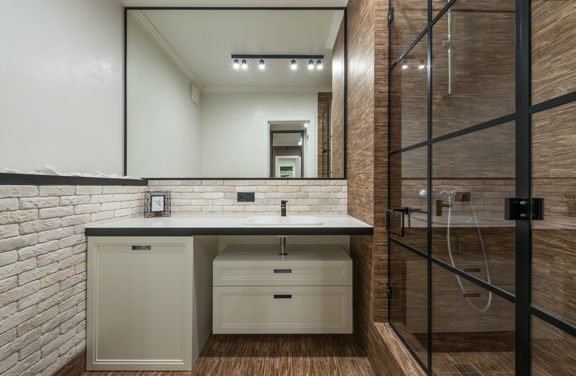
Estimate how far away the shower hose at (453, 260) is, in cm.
74.4
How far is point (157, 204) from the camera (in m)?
2.031
